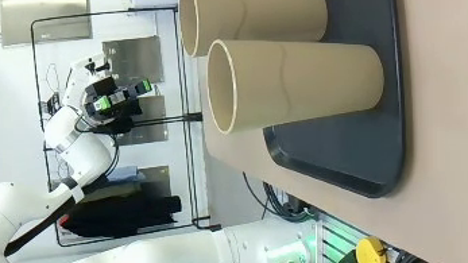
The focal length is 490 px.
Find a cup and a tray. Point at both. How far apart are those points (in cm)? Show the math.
Cup: pixel (217, 10), depth ≈ 47.8 cm
Tray: pixel (352, 151), depth ≈ 52.4 cm
Difference in the image plane ≈ 20.8 cm
Depth difference = 52.4 - 47.8 = 4.6 cm
Distance = √(difference in the image plane² + depth difference²) = √(20.8² + 4.6²) = 21.3 cm
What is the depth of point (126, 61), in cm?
414.6
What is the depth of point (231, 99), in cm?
47.4
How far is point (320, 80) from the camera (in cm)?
42.1
